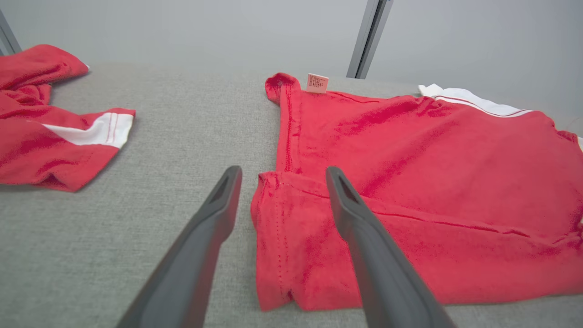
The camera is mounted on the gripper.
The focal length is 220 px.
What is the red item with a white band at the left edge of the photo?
A piece of red clothing or cloth
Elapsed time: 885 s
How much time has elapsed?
The elapsed time is 885 seconds.
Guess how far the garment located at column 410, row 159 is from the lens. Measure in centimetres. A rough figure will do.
21 cm
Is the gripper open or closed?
Open
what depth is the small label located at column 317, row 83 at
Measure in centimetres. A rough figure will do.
28 cm
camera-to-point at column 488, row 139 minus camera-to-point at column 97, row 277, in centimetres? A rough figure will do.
13 cm
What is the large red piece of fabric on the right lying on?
A grey surface
